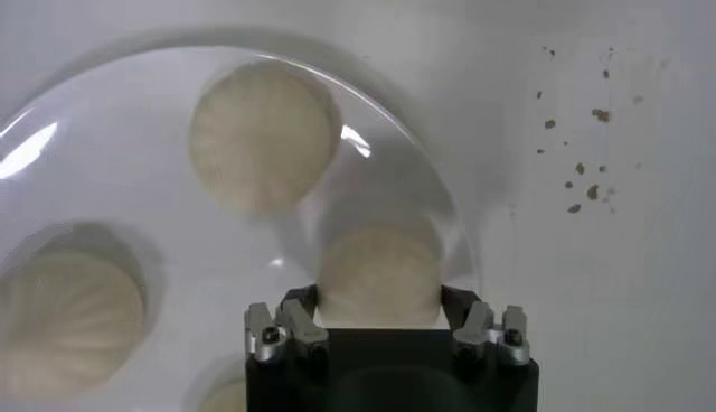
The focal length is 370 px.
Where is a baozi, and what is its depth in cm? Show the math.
Position in the image: (380, 274)
Edge pixels: (319, 272), (441, 272)
Size in the image = 441 - 319 = 122 px
Real size ~ 7.7 cm
Distance = focal length * real size / size in the image = 370 * 7.7 / 122 = 23.4 cm
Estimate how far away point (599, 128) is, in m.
0.27
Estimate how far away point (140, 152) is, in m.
0.22
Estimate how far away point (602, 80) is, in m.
0.26
